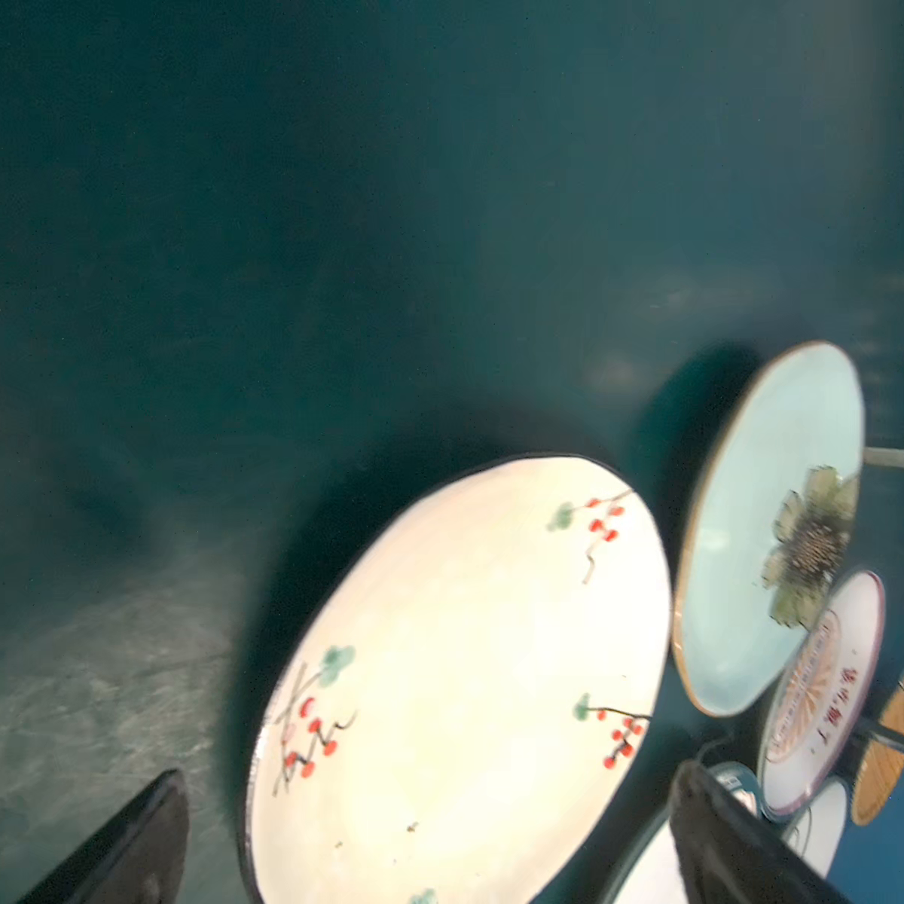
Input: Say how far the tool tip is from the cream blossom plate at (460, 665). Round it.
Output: about 10 centimetres
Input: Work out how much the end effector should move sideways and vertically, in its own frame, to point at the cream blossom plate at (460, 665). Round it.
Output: right 1 centimetre and down 5 centimetres
